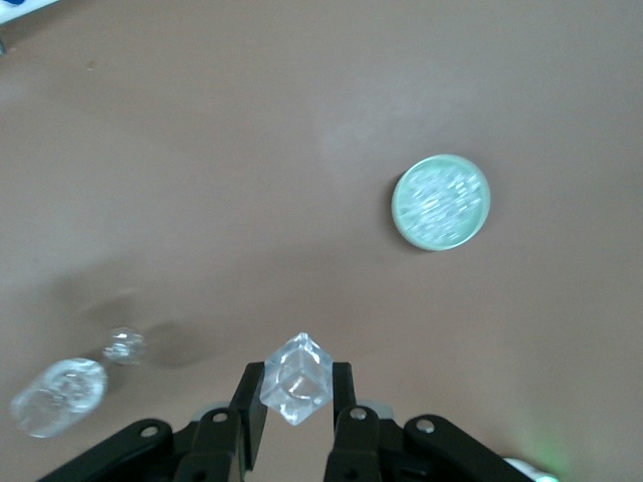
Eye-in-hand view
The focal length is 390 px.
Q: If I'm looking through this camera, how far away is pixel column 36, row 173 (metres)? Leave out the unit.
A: 0.618
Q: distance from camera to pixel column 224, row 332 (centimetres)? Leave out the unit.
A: 65.0
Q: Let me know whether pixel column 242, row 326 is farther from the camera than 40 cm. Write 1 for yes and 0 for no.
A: 1
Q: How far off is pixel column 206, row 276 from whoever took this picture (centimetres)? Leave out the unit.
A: 63.7
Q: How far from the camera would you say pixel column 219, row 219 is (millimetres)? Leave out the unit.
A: 622
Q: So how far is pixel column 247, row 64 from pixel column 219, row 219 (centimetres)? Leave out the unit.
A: 24.1
